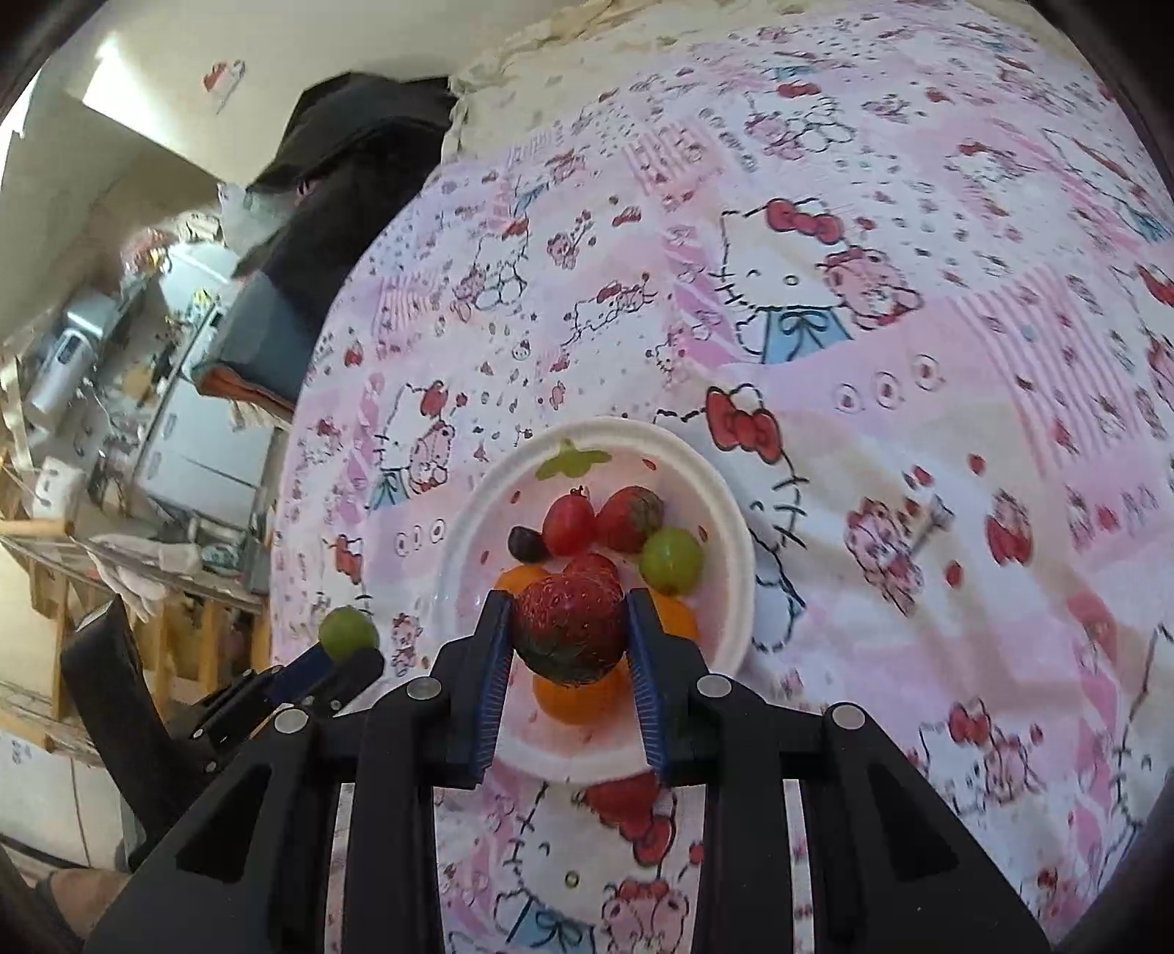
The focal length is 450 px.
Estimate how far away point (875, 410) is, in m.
0.17
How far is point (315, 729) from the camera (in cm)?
6.5
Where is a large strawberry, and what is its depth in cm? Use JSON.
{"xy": [569, 630], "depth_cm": 10.9}
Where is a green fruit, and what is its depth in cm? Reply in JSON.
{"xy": [670, 558], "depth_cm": 20.2}
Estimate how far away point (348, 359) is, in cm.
45.0
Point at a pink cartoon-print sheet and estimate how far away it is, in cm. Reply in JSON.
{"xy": [886, 233], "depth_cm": 18.1}
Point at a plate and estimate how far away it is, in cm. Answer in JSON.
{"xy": [601, 455], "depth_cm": 25.9}
